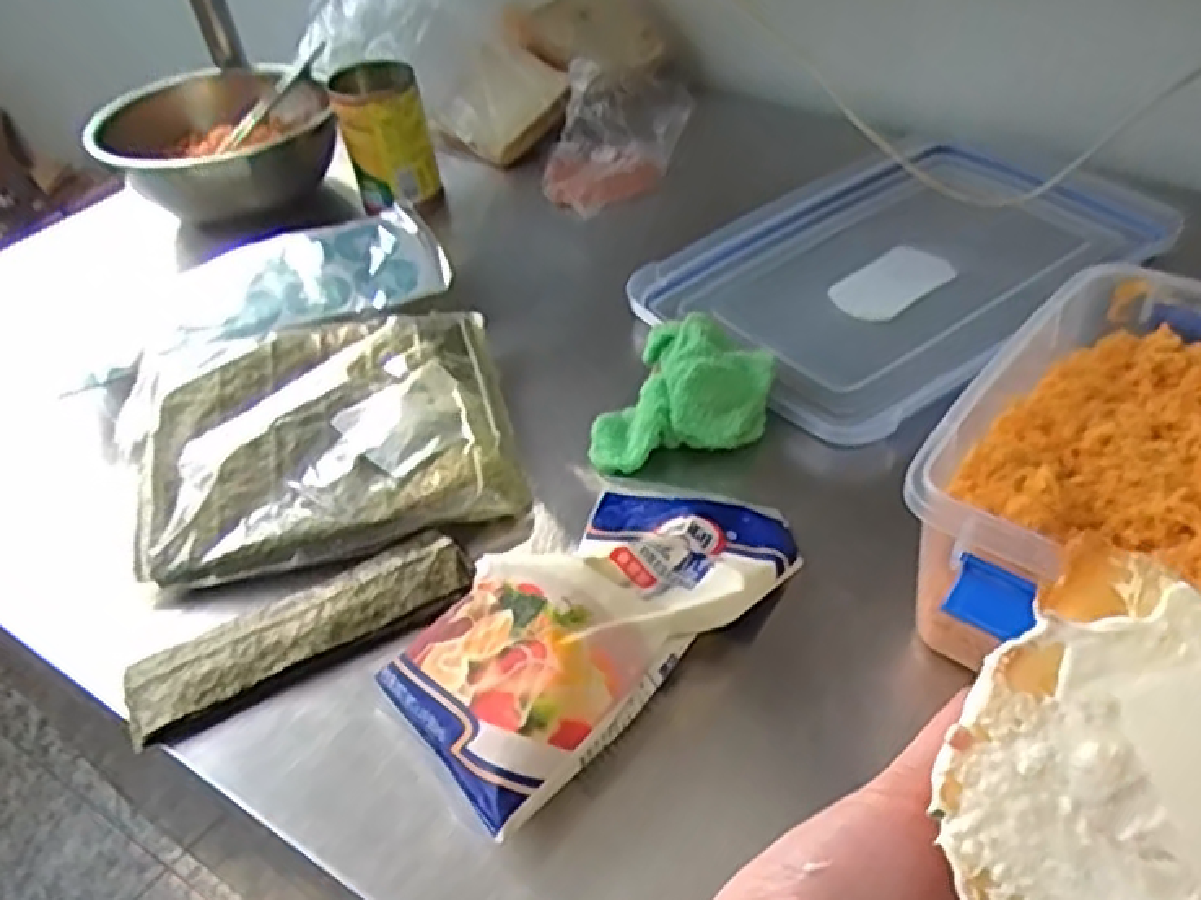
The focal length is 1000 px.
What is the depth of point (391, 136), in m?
0.827
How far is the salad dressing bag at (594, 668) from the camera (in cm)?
51.2
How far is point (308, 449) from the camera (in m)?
0.621
